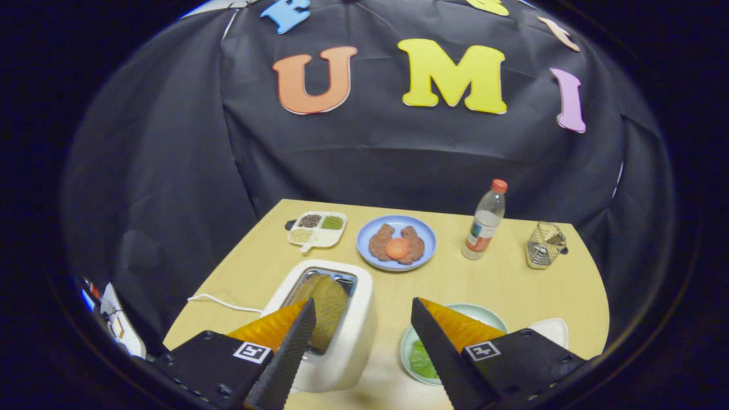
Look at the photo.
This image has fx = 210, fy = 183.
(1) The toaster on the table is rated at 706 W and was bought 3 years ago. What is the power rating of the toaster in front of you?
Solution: The toaster is rated at 706 W.
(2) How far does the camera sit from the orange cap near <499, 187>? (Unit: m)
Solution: Around 0.347 m.
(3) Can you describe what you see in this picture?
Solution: Two gripper fingers reach toward a pale wooden table holding a toaster, plates of food, a bottle and a small metal basket, with colourful letters on a black cloth backdrop behind it.
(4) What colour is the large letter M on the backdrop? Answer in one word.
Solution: Yellow
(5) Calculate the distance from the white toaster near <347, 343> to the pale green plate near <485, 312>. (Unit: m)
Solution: Estimated: 0.287 m.
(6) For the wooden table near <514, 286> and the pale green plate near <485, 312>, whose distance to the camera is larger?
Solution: I'd go with the wooden table.
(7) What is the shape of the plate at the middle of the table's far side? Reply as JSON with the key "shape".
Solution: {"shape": "round"}
